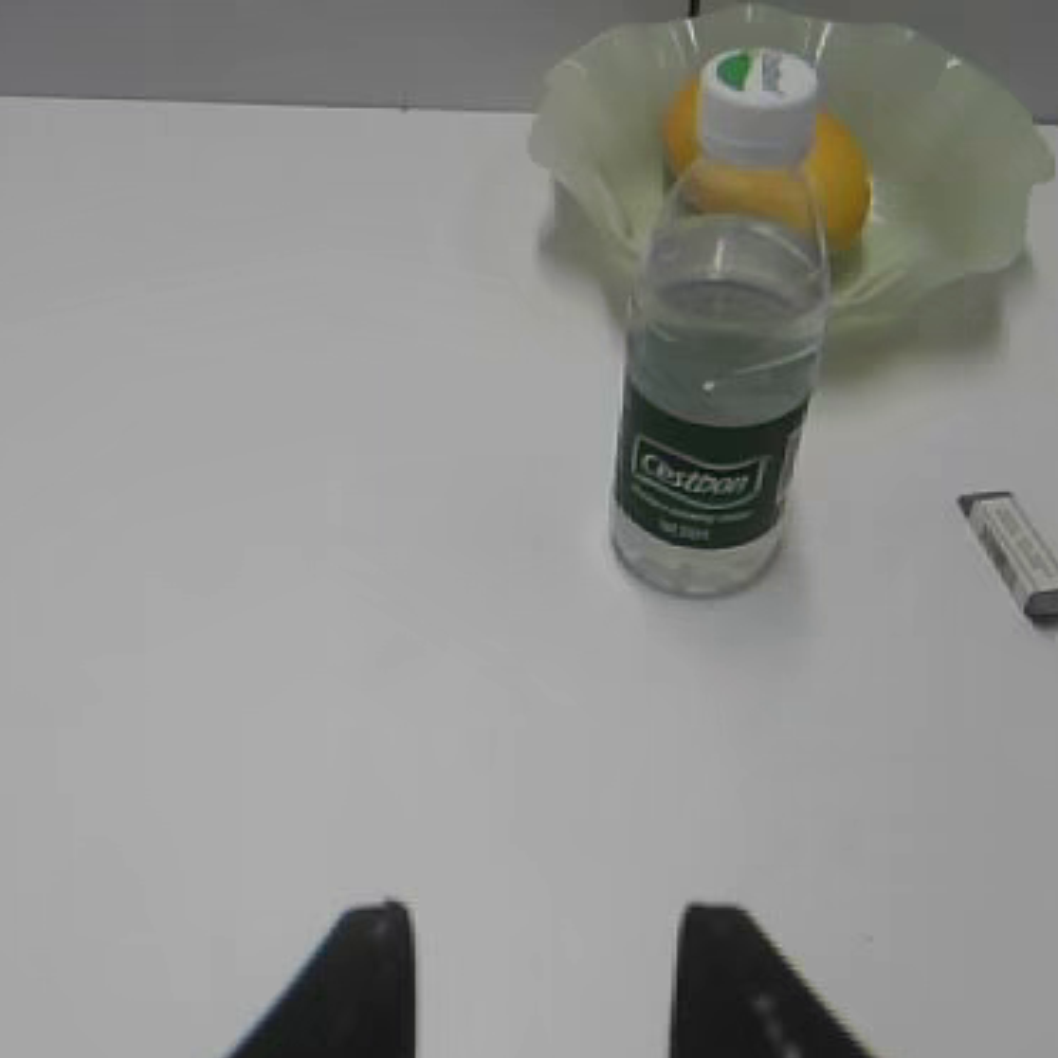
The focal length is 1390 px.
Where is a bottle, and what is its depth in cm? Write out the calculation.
Pixel: (732, 291)
Edge pixels: (632, 302), (824, 341)
Apparent size = √((824 - 632)² + (341 - 302)²) = 196 px
True size ≈ 5.7 cm
Depth = focal length × true size / apparent size = 1390 × 5.7 / 196 = 40.4 cm
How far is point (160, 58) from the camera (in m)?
0.667
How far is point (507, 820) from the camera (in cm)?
41.4
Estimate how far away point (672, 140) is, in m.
0.622
